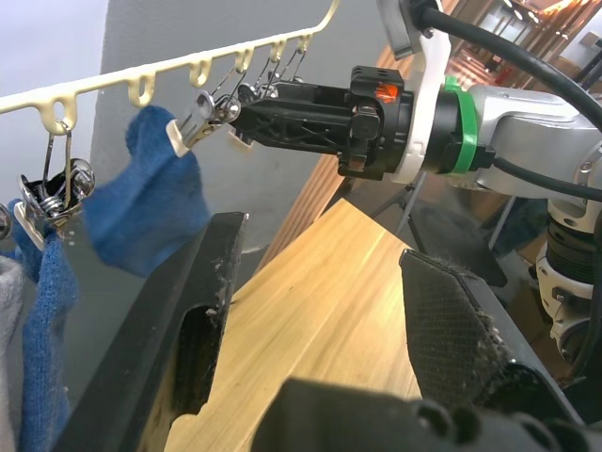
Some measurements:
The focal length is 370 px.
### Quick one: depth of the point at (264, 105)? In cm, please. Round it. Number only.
18

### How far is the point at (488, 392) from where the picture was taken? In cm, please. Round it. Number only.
6

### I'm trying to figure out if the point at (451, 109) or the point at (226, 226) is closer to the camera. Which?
point at (226, 226)

